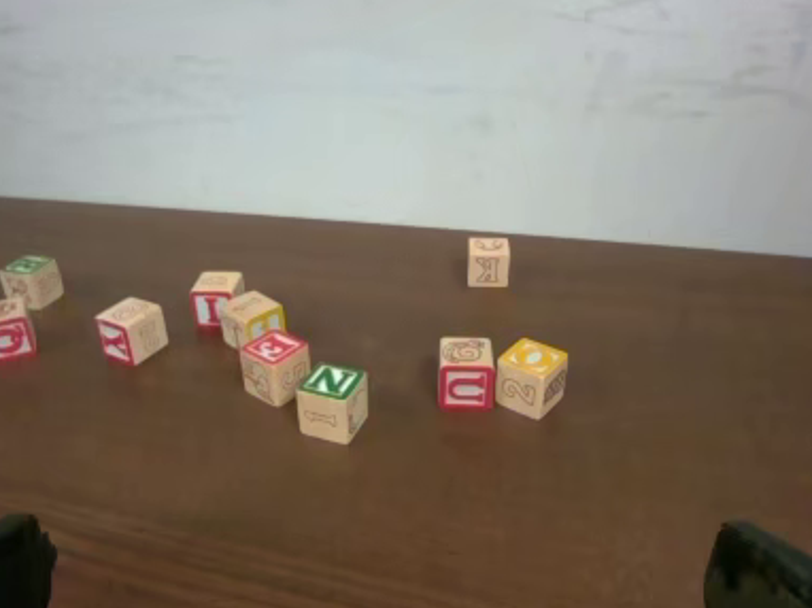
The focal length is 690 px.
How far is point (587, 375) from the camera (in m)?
0.430
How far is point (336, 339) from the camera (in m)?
0.474
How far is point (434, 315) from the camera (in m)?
0.498
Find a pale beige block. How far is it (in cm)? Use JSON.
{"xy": [256, 317], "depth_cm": 44.4}
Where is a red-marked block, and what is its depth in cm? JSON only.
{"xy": [277, 368], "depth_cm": 39.7}
